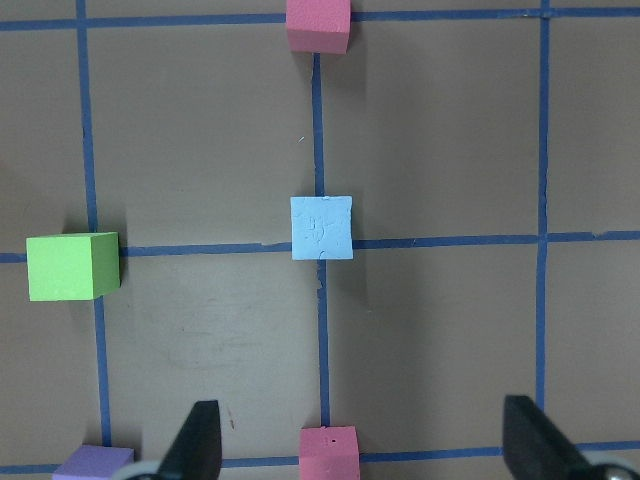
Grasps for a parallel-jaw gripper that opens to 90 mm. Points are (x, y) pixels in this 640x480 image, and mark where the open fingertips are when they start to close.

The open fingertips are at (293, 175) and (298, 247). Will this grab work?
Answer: No

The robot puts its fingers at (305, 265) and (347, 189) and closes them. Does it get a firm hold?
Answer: Yes

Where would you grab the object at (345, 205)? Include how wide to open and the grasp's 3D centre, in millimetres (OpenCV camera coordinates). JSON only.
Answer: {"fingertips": [[282, 227], [359, 226]], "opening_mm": 77, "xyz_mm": [-2, -15, 465]}

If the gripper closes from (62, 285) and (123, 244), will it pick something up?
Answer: No

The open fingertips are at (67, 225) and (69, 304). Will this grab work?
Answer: Yes

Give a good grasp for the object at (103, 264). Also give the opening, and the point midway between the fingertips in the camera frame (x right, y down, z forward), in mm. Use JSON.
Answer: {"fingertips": [[70, 223], [80, 306]], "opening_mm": 83, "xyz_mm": [-245, 23, 459]}

